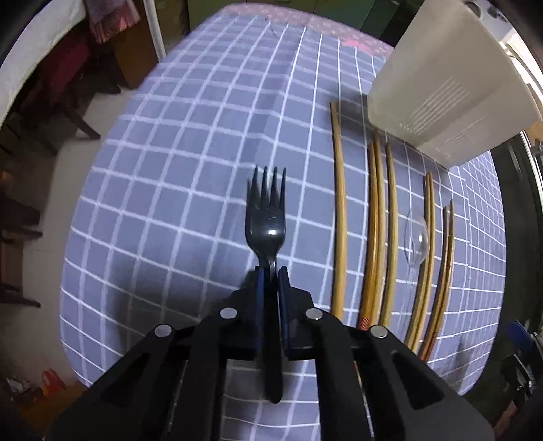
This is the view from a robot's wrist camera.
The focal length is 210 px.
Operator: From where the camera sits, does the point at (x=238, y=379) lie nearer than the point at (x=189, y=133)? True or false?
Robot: true
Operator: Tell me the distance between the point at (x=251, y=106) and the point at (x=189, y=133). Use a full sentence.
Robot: The real-world distance between the point at (x=251, y=106) and the point at (x=189, y=133) is approximately 0.06 meters.
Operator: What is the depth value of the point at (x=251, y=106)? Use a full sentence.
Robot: In camera coordinates, the point at (x=251, y=106) has a depth of 0.17 meters.
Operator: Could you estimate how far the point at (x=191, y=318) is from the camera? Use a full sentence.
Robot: The camera sees the point at (x=191, y=318) at a depth of 0.13 meters.
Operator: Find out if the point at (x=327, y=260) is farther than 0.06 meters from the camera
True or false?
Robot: true
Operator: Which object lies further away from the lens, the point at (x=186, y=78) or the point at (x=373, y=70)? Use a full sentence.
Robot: For the point at (x=186, y=78) versus the point at (x=373, y=70), the deeper object is the point at (x=373, y=70).
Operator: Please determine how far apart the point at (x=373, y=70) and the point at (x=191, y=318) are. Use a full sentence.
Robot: A straight line from the point at (x=373, y=70) to the point at (x=191, y=318) would be 0.35 meters long.
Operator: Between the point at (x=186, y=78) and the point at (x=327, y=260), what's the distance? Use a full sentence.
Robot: distance from the point at (x=186, y=78) to the point at (x=327, y=260) is roughly 0.22 meters
